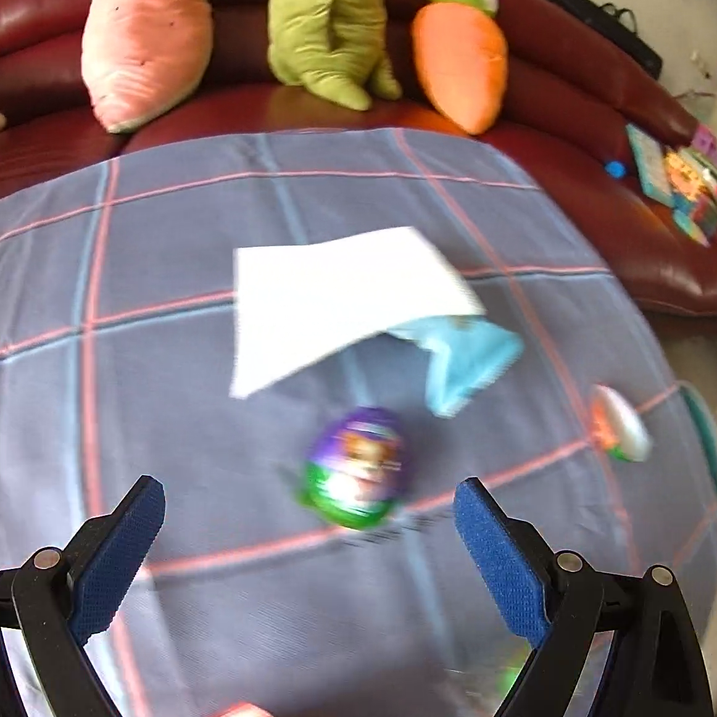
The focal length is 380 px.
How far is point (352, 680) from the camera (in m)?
0.15
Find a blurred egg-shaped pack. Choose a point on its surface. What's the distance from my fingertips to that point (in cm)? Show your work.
Where the fingertips would meet: pixel (305, 479), depth ≈ 13.1 cm
Blurred egg-shaped pack: pixel (356, 466), depth ≈ 18.4 cm
Forward = object depth - fingertip depth = 18.4 - 13.1 = 5.3 cm
Right of the fingertips ≈ 2.5 cm
Down from the fingertips ≈ 0.8 cm
Distance = √(forward² + right² + down²) = √(5.3² + 2.5² + 0.8²) = 5.9 cm
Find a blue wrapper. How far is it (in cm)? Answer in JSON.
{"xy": [465, 362], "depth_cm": 19.5}
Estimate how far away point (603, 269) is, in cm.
33.8
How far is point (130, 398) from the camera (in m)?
0.21
